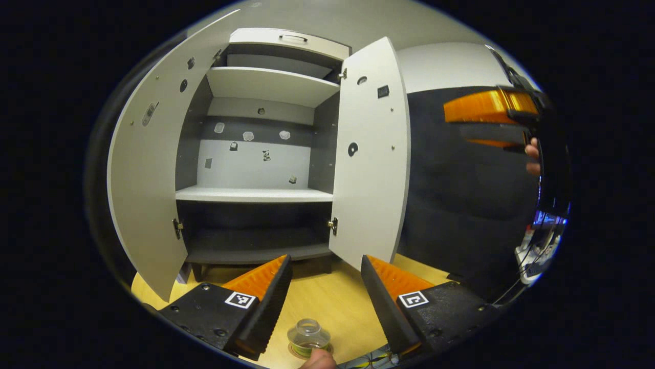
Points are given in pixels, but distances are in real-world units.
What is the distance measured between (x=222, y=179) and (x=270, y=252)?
1.202ft

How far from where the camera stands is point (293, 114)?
0.663 meters

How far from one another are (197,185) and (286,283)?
0.573m

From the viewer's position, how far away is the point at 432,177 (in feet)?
2.967

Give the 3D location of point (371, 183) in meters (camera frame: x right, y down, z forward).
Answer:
(0.099, -0.010, 0.351)

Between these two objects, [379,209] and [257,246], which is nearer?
[379,209]

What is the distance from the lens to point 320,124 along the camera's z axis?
634mm

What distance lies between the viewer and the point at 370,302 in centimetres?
35.8

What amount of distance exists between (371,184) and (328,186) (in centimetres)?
21.6

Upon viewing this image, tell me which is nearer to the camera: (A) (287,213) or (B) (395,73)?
(B) (395,73)

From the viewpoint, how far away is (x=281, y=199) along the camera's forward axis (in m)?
0.414

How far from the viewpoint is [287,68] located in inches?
21.07

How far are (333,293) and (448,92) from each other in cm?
163.9

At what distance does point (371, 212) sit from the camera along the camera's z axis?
13.61 inches

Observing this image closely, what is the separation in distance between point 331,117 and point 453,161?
1.007 m

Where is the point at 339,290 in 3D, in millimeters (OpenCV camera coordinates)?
(39, 373, 424)

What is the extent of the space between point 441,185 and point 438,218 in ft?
0.827

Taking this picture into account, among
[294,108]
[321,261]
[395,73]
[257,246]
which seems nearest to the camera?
[395,73]

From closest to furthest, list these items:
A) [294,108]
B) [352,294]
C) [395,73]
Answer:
[395,73] → [352,294] → [294,108]

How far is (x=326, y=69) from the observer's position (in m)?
0.551

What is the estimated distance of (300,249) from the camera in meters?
0.487

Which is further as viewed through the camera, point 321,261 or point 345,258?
point 321,261

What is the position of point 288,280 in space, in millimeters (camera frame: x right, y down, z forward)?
(-34, 94, 121)
